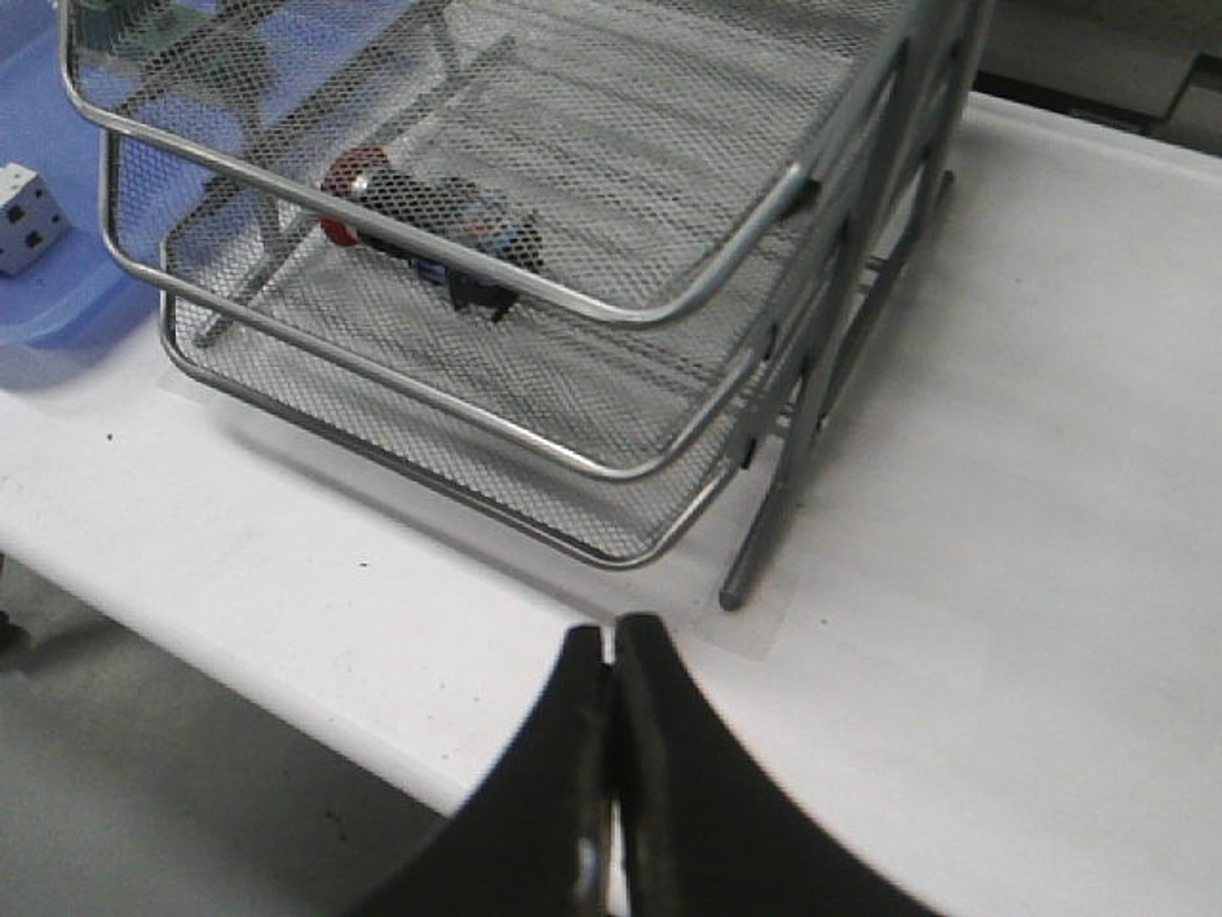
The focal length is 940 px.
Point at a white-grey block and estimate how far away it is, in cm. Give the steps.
Position in the image: (31, 218)
Edges: (34, 170), (34, 260)
Apparent size = 260 - 170 = 90 px
Actual size ~ 4.6 cm
Depth = focal length * actual size / apparent size = 940 * 4.6 / 90 = 48.0 cm
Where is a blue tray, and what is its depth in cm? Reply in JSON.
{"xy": [48, 138], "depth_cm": 54.7}
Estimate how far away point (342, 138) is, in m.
0.344
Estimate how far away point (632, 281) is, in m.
0.255
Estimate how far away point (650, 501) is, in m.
0.350
